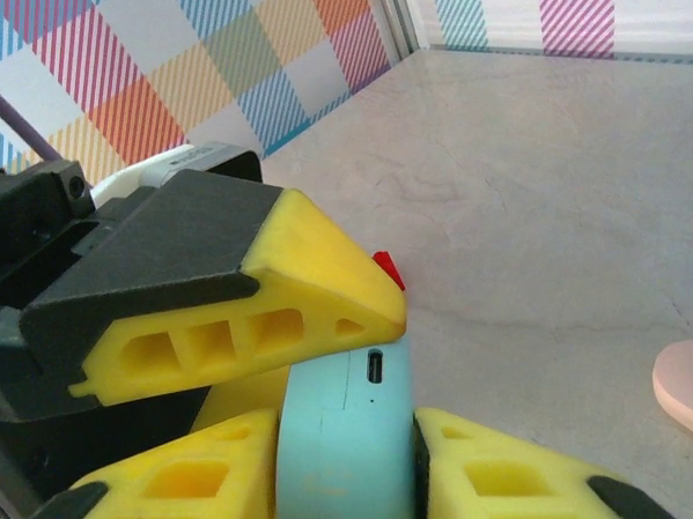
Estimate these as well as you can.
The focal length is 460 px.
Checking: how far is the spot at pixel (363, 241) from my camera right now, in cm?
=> Approx. 42.5 cm.
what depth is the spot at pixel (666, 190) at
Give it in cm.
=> Approx. 32.9 cm.
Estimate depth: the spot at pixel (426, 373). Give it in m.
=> Approx. 0.300 m.
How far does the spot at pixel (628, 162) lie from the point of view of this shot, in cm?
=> Approx. 36.4 cm.
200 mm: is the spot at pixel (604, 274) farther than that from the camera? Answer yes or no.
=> Yes.
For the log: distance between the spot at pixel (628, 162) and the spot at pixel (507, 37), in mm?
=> Approx. 308 mm.
